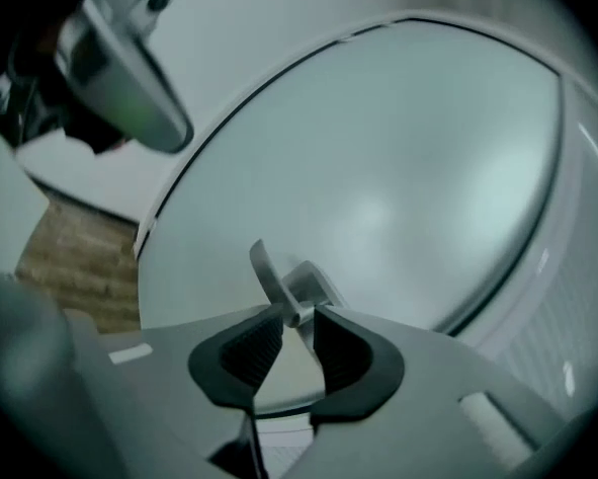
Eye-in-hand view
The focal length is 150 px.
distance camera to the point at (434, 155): 6 inches.
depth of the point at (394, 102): 8 inches.
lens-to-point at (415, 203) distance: 6 inches.
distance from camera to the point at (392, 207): 7 inches.
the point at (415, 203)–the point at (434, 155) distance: 4 inches.
